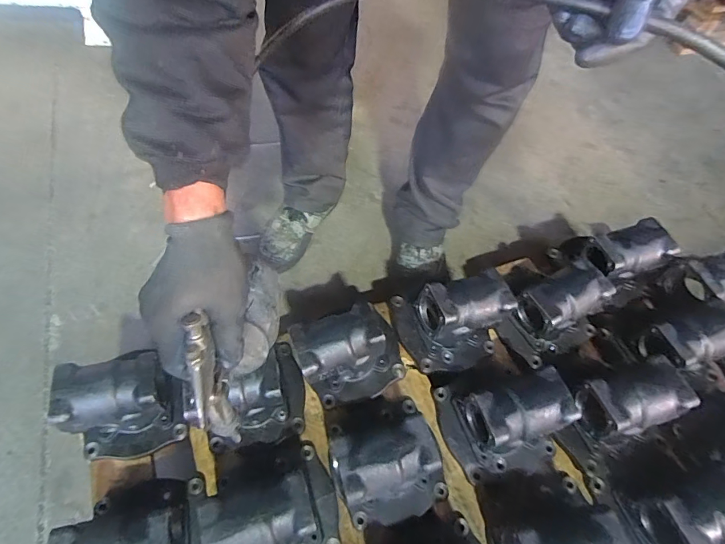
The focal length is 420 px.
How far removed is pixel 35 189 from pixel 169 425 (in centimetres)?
73.0

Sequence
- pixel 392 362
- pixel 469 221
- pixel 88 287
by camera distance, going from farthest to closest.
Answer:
pixel 469 221 → pixel 88 287 → pixel 392 362

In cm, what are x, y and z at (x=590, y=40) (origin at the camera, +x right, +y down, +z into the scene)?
(17.6, -18.0, 33.0)

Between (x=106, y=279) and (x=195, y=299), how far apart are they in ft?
2.067

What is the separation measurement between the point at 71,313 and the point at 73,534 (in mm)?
470

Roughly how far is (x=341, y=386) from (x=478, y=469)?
0.726ft

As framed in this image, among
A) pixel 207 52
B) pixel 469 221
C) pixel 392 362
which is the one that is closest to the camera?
pixel 207 52

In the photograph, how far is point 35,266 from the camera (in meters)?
0.829

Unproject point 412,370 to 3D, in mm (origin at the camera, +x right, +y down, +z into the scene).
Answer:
(79, 156, 680)

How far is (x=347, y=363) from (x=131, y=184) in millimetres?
695

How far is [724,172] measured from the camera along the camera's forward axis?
3.716ft

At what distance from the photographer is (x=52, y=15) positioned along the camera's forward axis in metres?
1.195

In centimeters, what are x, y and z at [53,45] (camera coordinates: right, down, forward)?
(-89.3, -65.4, 114.3)

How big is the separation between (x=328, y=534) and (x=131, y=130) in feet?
1.699

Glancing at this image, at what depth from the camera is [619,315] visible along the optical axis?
2.579ft

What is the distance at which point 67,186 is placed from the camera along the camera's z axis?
93.9 centimetres

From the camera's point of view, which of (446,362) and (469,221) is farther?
(469,221)

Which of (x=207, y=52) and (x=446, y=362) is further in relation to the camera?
(x=446, y=362)

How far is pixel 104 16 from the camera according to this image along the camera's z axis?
0.991 feet

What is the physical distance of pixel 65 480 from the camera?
0.643 metres

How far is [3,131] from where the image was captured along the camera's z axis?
103.0 cm

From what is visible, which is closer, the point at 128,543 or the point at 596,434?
the point at 128,543

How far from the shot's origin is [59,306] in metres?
0.795
